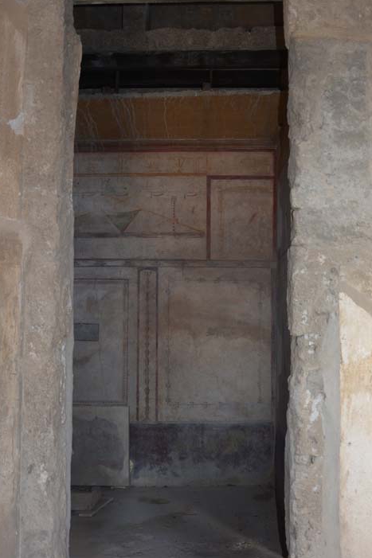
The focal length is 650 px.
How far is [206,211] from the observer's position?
16.6 ft

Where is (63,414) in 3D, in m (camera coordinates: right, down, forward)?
(-0.45, 0.50, 2.38)

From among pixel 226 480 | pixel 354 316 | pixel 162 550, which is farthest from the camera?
pixel 226 480

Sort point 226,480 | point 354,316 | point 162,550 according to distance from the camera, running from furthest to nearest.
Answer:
point 226,480 > point 162,550 > point 354,316

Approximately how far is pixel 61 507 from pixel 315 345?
1.10m

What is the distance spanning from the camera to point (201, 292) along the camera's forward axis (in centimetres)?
506

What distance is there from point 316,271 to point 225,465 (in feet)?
10.1

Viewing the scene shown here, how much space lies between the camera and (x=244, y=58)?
14.5ft

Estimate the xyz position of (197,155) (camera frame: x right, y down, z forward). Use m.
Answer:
(0.09, -0.97, 5.08)

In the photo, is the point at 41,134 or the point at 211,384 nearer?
the point at 41,134

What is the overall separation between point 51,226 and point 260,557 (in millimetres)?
2110

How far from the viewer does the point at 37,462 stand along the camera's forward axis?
7.57 feet

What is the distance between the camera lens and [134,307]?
5.06 metres

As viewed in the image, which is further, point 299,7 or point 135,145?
point 135,145

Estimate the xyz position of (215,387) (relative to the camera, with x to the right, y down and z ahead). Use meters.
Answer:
(0.23, 0.84, 4.99)

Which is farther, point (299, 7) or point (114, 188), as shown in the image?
point (114, 188)

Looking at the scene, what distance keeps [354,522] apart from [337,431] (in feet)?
1.05

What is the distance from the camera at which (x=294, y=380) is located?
226 centimetres

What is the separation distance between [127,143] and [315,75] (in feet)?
9.75

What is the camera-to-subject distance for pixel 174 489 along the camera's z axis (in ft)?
15.9

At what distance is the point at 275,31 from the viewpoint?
4416 mm

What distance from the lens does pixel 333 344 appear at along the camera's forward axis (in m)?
2.24

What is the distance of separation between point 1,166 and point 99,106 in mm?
2754
